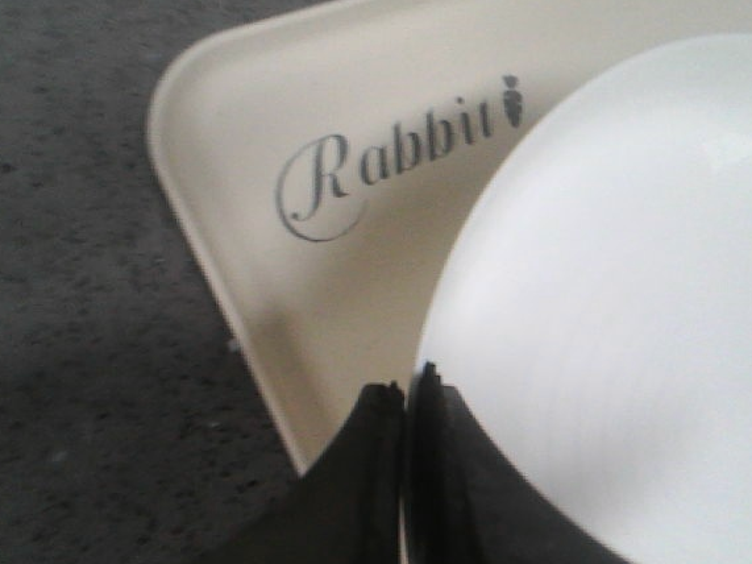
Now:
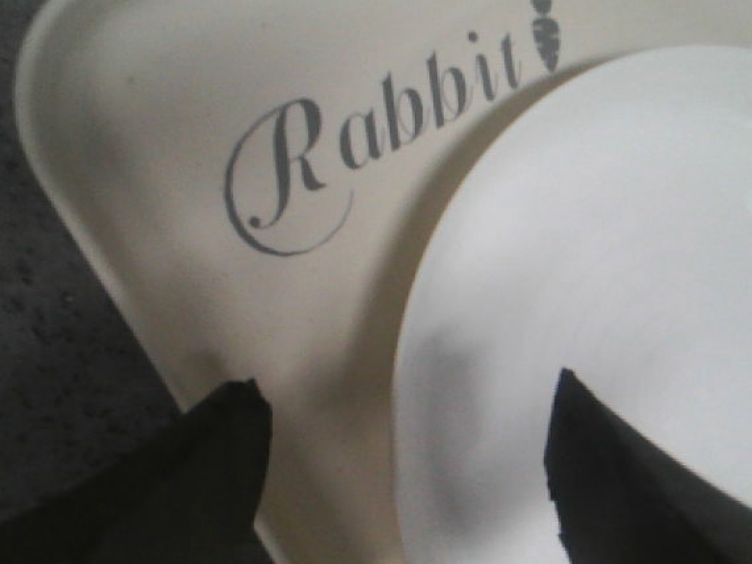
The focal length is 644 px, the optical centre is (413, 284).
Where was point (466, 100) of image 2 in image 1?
[453, 143]
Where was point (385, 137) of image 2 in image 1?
[392, 164]
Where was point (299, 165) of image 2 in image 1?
[330, 179]
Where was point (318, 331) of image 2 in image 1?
[335, 298]
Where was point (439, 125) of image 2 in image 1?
[432, 159]
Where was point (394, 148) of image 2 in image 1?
[398, 172]
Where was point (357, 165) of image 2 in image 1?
[371, 182]
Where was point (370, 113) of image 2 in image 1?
[383, 148]
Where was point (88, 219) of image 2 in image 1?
[184, 202]
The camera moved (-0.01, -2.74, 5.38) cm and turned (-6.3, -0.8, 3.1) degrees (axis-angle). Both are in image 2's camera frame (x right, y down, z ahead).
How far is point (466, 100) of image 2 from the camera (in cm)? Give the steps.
Same point in image 1: (453, 143)
Lens distortion: small
Without the rotation = (453, 143) rotated by (6.3, 0.8, -3.1) degrees = (454, 64)
Shift in y = 64 − 100 = -36 px
Pixels from centre = 64 − 284 = -220 px
Depth = (focal length × move down − pixels from centre × move ahead) ÷ shift = (644 × (-2.74) − (-220) × 5.38) ÷ (-36) = (-1764.56 − (-1183.6)) ÷ (-36) = -580.96 ÷ (-36) = 16.1 cm
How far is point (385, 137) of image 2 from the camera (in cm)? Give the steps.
Same point in image 1: (392, 164)
Lens distortion: small
Without the rotation = (392, 164) rotated by (6.3, 0.8, -3.1) degrees = (392, 90)
Shift in y = 90 − 137 = -47 px
Pixels from centre = 90 − 284 = -194 px
Depth = (focal length × move down − pixels from centre × move ahead) ÷ shift = (644 × (-2.74) − (-194) × 5.38) ÷ (-47) = (-1764.56 − (-1043.72)) ÷ (-47) = -720.84 ÷ (-47) = 15.3 cm
